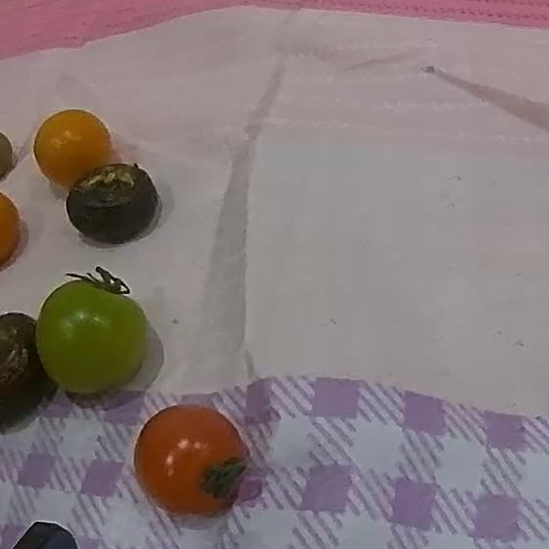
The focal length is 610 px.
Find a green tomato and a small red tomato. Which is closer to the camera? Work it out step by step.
Green tomato: pixel (88, 336), depth ≈ 17.1 cm
Small red tomato: pixel (188, 457), depth ≈ 15.0 cm
Depths: 15.0 < 17.1
Closer: small red tomato
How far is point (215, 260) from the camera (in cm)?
21.3
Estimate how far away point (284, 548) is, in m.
0.145
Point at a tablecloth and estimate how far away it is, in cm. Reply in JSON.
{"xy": [525, 276], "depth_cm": 19.3}
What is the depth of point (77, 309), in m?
0.171
